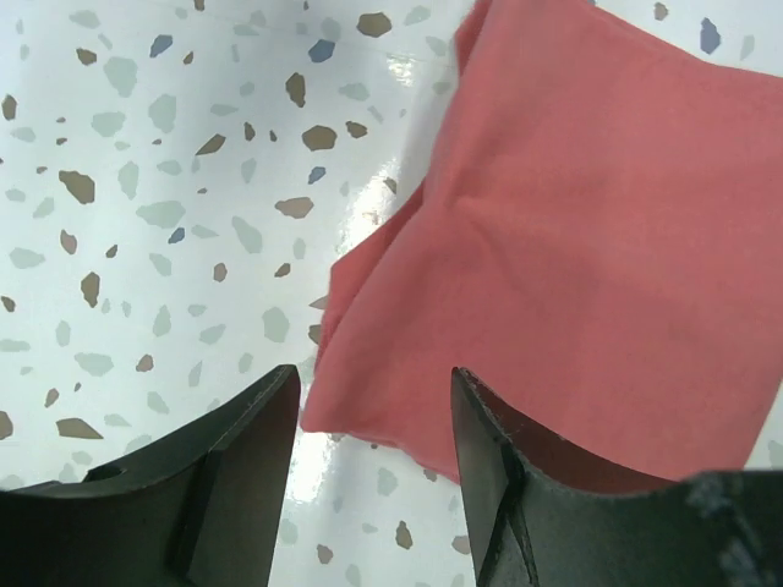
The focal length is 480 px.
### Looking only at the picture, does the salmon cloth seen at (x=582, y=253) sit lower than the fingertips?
no

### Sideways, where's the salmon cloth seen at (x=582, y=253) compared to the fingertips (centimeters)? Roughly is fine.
right: 10

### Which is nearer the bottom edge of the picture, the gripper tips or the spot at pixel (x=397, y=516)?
the spot at pixel (x=397, y=516)

